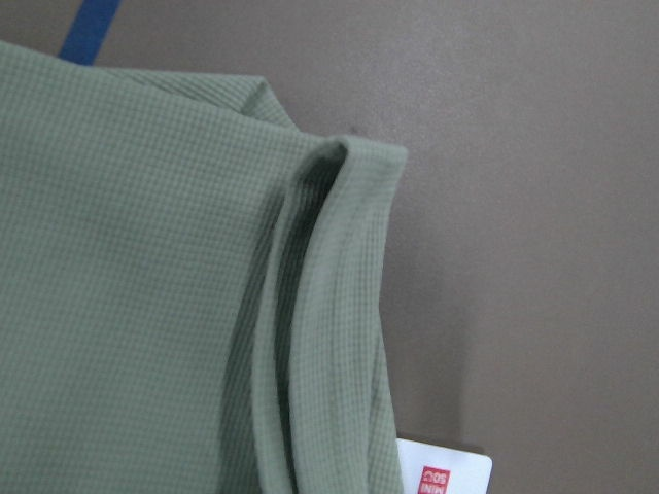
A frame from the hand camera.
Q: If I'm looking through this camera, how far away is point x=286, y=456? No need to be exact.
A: ~14 centimeters
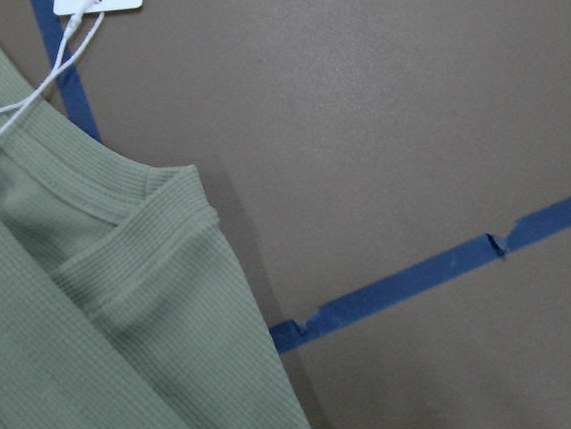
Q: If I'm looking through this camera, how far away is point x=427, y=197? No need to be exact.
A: ~17 centimeters
